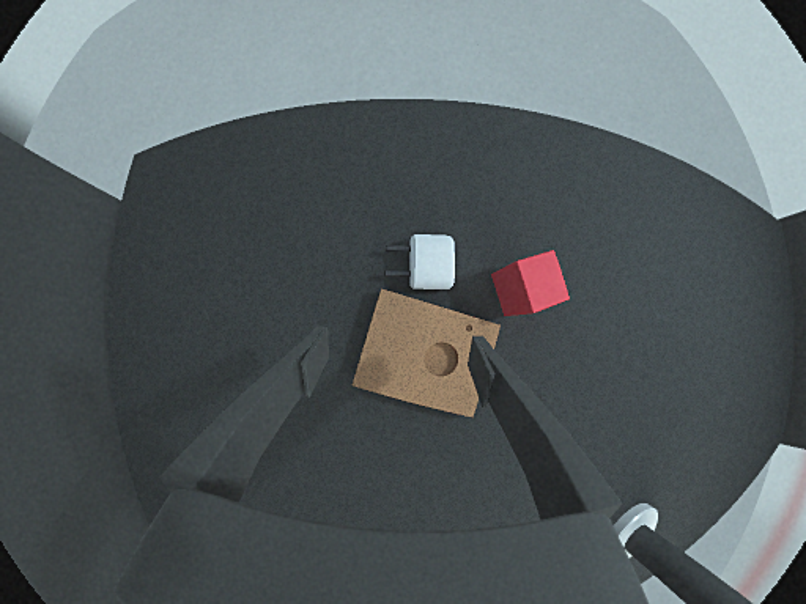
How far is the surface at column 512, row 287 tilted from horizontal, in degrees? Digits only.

90

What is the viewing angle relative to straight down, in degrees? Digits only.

6

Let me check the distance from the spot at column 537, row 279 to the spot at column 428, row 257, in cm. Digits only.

7.7

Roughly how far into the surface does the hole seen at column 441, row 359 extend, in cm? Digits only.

0.8

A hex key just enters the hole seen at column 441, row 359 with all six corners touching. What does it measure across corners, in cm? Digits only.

2.5

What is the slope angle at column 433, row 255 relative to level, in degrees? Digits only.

0

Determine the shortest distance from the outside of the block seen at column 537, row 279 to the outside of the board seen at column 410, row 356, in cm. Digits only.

1.2

